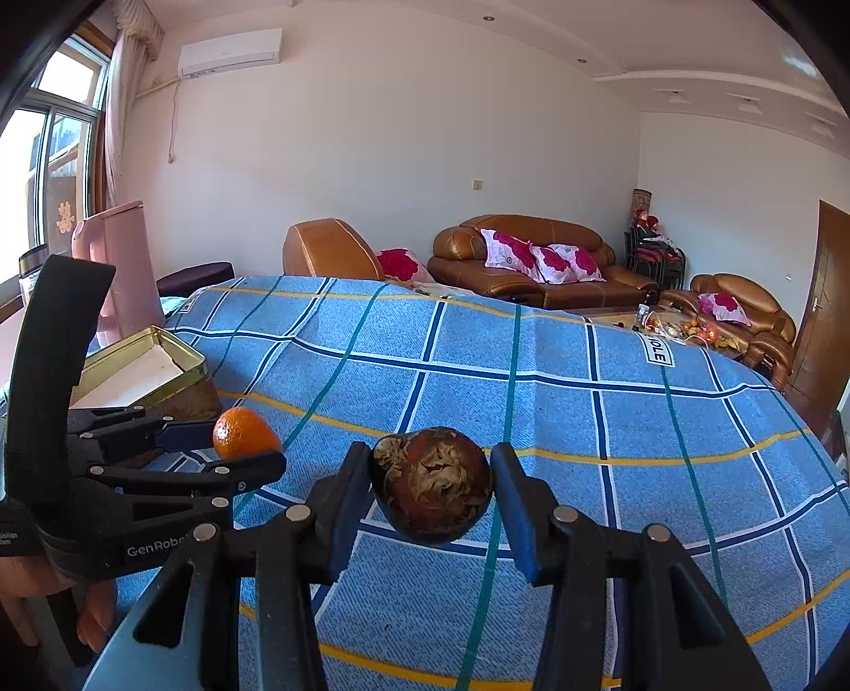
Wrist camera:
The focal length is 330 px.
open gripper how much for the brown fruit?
Roughly 40 mm.
